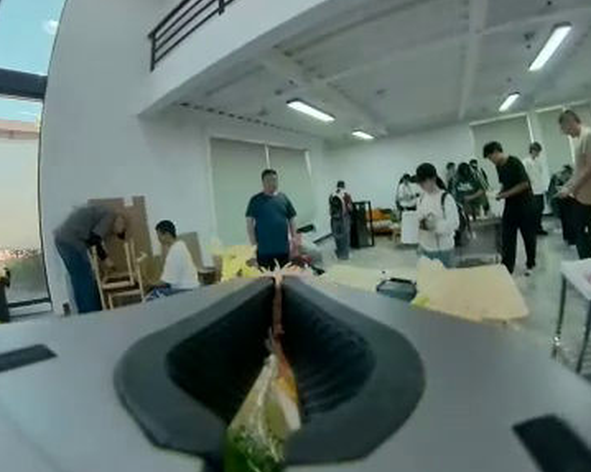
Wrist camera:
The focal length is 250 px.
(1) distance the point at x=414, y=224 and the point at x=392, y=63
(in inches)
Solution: That's roughly 80 inches.
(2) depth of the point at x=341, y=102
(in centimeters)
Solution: The camera is 350 centimeters from the point at x=341, y=102.
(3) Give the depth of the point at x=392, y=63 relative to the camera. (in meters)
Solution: Maybe 2.42 meters.
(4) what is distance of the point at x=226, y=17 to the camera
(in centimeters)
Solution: Approximately 156 centimeters.
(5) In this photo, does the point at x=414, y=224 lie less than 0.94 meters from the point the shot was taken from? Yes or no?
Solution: No.
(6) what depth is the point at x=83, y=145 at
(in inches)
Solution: 88 inches from the camera.
